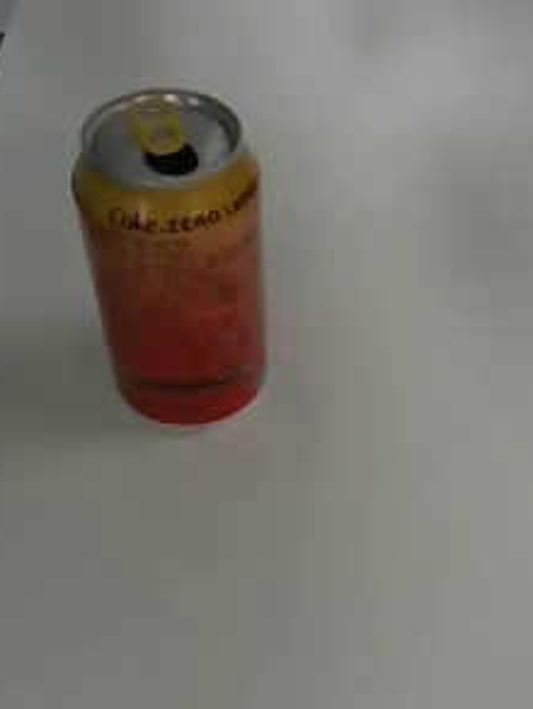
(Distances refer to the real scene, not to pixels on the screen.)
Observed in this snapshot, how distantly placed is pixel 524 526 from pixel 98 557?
0.168 metres

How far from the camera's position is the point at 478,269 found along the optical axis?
0.484 meters

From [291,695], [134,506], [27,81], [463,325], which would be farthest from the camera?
[27,81]

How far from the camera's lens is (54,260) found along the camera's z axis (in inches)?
19.16

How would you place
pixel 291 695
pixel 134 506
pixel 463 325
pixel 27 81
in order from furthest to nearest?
pixel 27 81
pixel 463 325
pixel 134 506
pixel 291 695

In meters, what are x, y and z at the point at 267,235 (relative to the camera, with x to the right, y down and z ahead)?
(0.001, -0.058, 0.497)

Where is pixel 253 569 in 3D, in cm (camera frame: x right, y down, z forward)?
(-0.5, 8.2, 35.8)

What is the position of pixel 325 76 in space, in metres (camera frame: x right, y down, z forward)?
(0.037, -0.165, 0.604)

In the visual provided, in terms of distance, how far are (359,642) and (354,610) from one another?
0.043 ft

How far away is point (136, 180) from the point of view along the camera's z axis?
33.0 centimetres

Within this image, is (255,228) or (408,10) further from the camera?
(408,10)

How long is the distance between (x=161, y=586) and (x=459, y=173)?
30.1 centimetres

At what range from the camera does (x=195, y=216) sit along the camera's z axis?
333mm

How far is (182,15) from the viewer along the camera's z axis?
65.3 centimetres

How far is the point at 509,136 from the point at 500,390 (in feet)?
0.666

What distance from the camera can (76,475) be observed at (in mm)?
390

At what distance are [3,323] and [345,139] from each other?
0.222 m

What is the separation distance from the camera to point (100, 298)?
0.374 m

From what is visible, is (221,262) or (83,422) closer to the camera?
(221,262)

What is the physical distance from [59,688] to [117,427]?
0.120 m

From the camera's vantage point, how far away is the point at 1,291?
0.471 m

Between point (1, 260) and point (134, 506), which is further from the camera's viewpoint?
point (1, 260)

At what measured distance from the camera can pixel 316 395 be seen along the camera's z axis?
1.382 ft
